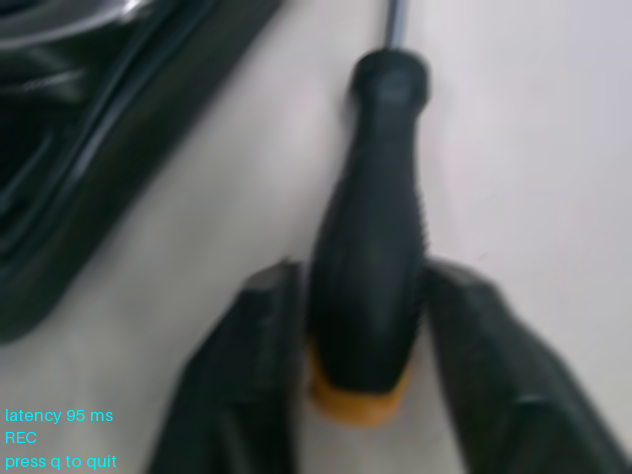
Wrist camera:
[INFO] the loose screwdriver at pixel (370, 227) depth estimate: 0.086 m.
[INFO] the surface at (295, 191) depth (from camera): 0.105 m.
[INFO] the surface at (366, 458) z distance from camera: 0.086 m.
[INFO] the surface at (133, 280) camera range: 0.099 m.
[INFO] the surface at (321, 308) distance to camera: 0.085 m.
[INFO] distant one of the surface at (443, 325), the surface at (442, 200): The surface at (442, 200).
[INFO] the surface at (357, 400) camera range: 0.080 m.
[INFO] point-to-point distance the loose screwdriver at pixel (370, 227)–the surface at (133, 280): 0.061 m.
